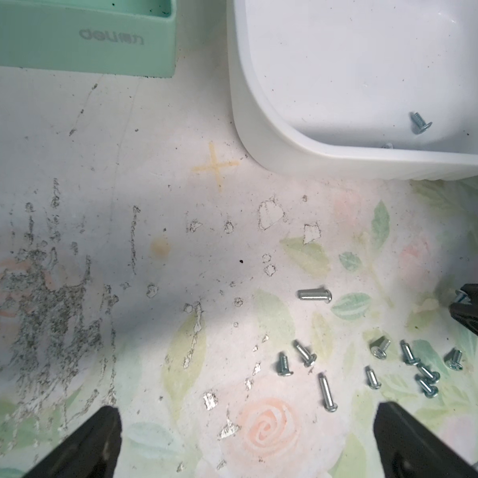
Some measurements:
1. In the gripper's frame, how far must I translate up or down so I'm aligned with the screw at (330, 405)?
9.8cm down
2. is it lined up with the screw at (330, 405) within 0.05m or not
No
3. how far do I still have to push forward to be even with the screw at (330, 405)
6.9cm
